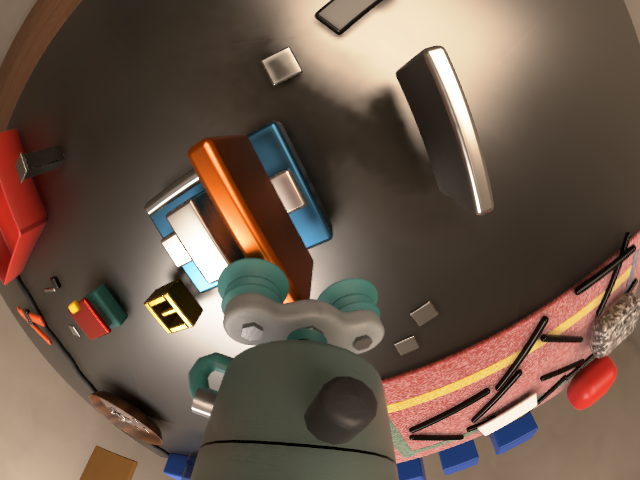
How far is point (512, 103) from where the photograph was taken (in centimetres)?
16.7

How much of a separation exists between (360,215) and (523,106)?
7.64 inches

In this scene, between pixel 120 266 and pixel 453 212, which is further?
pixel 120 266

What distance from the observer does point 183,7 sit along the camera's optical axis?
140 millimetres

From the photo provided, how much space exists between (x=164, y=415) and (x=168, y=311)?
0.42 meters

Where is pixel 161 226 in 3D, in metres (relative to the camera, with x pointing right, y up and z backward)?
(-0.139, 0.012, -0.197)

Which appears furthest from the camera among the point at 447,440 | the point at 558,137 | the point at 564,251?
the point at 447,440

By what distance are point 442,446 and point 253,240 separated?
656 mm

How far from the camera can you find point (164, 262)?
243 mm

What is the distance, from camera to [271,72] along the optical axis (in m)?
0.17

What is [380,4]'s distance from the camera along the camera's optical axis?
0.466 feet

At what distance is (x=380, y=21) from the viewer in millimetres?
149

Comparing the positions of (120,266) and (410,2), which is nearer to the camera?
(410,2)

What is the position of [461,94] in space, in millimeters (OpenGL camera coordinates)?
(69, 71, -99)

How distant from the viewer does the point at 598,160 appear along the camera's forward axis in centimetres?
17.3

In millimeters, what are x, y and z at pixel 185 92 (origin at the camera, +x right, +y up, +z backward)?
(-115, 126, -175)

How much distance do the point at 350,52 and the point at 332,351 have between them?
0.659 feet

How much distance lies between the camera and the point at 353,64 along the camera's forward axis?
16.6 cm

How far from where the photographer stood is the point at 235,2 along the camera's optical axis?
0.14 m

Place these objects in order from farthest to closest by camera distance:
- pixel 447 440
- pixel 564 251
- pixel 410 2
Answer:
pixel 447 440, pixel 564 251, pixel 410 2

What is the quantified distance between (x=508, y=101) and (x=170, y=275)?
0.38 m

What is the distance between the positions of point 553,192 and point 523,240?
66 millimetres

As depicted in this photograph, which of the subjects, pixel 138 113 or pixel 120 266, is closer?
pixel 138 113
